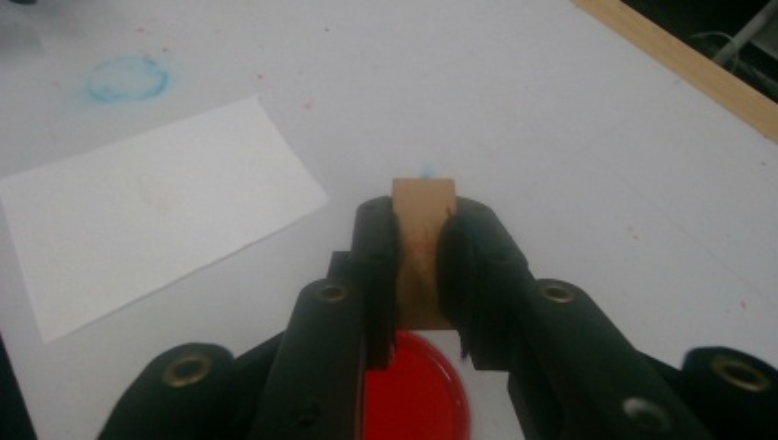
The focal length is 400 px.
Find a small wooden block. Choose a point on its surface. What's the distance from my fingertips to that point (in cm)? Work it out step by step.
Where the fingertips would meet: at (419, 243), depth ≈ 11.2 cm
Small wooden block: at (422, 241), depth ≈ 9.7 cm
Ahead = object depth - fingertip depth = 9.7 - 11.2 = -1.5 cm
Right of the fingertips ≈ 0.0 cm
Down from the fingertips ≈ -0.1 cm
Distance = sqrt(ahead^2 + right^2 + down^2) = sqrt((-1.5)^2 + 0.0^2 + (-0.1)^2) = 1.5 cm
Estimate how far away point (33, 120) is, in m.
0.24
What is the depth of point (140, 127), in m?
0.25
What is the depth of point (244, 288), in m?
0.20
